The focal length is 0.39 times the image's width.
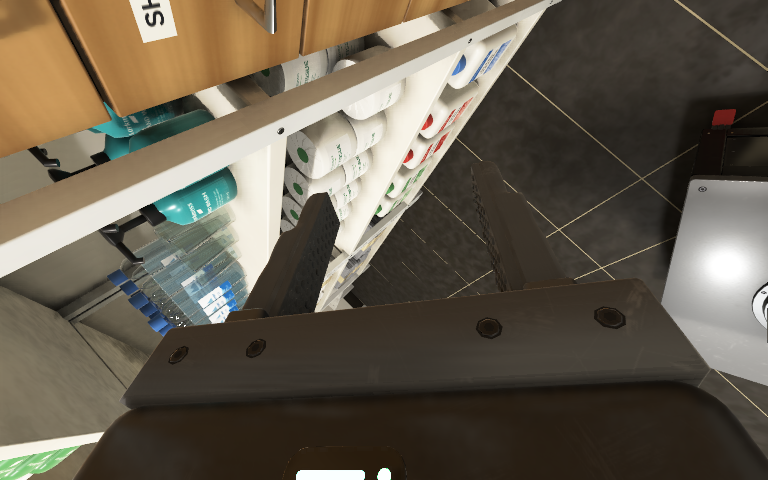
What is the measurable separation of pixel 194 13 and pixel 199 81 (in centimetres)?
5.1

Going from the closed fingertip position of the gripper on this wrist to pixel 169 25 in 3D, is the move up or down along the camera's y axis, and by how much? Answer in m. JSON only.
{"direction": "up", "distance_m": 0.118}

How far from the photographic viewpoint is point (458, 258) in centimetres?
158.5

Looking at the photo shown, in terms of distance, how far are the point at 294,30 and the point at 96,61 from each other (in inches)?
6.09

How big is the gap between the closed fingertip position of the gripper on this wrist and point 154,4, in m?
0.193

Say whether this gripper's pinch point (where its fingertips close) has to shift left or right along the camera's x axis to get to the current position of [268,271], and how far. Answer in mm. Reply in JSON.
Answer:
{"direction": "left", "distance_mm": 49}

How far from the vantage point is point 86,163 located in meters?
0.635

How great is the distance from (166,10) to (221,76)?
0.065 m

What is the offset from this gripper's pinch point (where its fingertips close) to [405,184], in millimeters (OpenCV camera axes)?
(67, -172, 954)

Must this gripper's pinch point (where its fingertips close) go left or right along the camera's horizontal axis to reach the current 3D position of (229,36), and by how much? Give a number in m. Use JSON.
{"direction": "left", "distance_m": 0.126}

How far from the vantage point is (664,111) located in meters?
0.780

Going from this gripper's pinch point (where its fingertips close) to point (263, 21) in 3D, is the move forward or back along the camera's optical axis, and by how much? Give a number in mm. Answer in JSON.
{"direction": "forward", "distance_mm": 67}

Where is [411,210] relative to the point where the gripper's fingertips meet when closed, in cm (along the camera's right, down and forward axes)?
(13.1, -12.8, 145.1)

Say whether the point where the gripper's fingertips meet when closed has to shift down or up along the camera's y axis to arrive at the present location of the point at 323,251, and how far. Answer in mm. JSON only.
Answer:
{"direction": "down", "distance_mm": 26}

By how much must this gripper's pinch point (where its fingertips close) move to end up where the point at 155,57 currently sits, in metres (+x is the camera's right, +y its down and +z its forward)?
(-0.162, -0.102, 0.061)

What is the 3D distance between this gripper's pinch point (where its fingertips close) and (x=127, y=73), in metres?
0.204

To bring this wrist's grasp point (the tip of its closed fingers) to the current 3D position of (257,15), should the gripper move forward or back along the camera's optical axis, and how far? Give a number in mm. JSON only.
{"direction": "forward", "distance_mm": 68}

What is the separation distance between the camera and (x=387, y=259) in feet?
6.662

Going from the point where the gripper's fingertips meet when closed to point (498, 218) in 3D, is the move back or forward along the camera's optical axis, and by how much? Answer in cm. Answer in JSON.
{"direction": "back", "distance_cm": 4.7}

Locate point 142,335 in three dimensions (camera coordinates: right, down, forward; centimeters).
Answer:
(-103.7, 41.0, 136.1)
